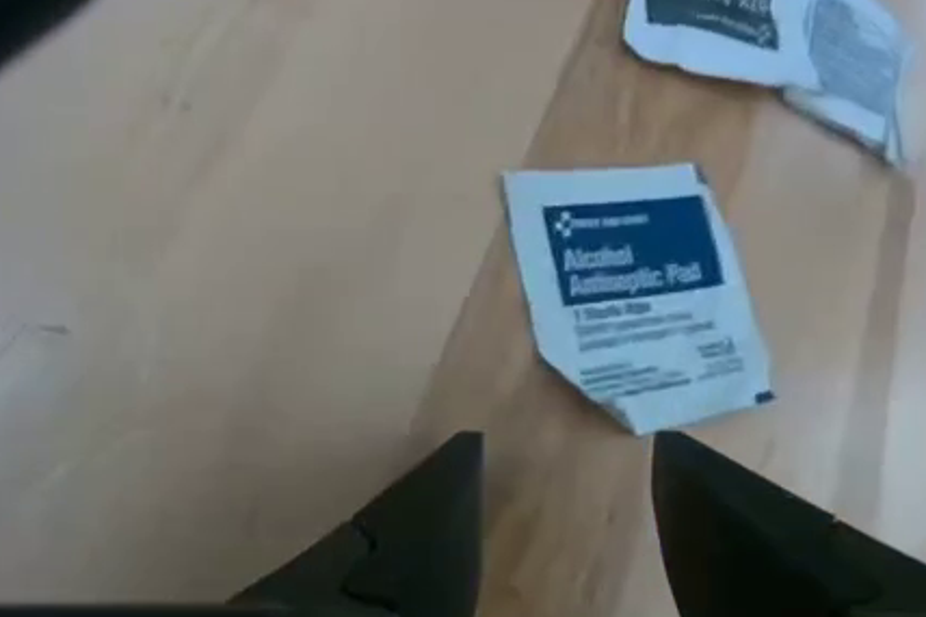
Would taping a card over the left half of the image leave the blue-marked packet @ [641, 310] mostly uncovered?
(a) no (b) yes
Answer: (b) yes
Suppose the photo fades out column by column, beginning on the right. Is the blue-marked packet @ [641, 310] gone before the middle of the picture?
(a) yes (b) no
Answer: (a) yes
